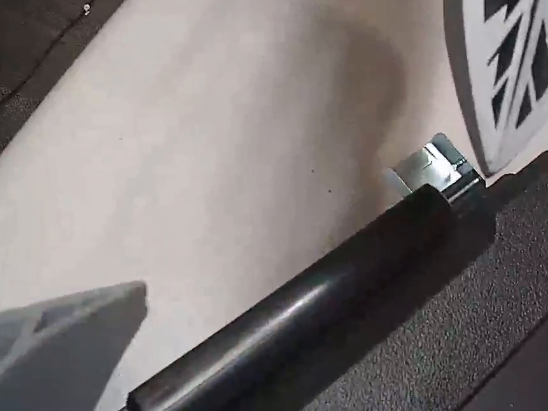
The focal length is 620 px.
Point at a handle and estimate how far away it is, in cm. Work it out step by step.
Pixel: (301, 310)
Endpoints: (272, 292), (311, 347)
Span in pixels = √((311 − 272)² + (347 − 292)²) = 67 px
Real span ≈ 1.9 cm
Distance from the camera = focal length × real span / span in pixels = 620 × 1.9 / 67 = 17.6 cm
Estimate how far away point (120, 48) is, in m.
0.33
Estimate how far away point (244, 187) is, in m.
0.31
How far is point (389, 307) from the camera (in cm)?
18.5
